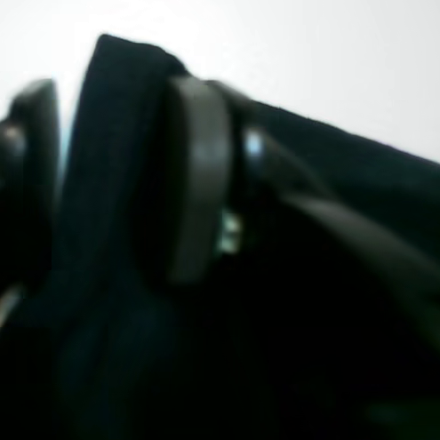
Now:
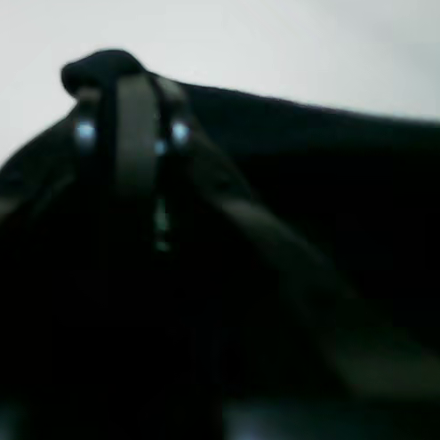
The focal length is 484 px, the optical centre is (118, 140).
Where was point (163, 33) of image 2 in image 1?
[239, 46]
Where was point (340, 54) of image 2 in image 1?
out of view
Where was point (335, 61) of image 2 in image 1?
out of view
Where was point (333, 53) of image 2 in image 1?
out of view
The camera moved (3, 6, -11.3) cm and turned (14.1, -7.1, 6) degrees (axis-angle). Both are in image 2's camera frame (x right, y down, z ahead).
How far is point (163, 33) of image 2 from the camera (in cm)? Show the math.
In image 1: (239, 46)
Lens distortion: small
With the camera's turn undone = (239, 46) rotated by (-14.1, 7.1, -6) degrees = (297, 149)
Disparity in x = 297 - 163 = 134 px
Pixels from centre = 297 - 118 = 179 px
Depth = (focal length * move right - pixels from centre * move ahead) / disparity = (484 * 3 - 179 * (-11.3)) / 134 = (1452 - (-2022.7)) / 134 = 3474.7 / 134 = 25.9 cm
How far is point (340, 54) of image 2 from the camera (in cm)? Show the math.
In image 1: out of view, so can't triangulate
Depth by eye: about 24.6 cm
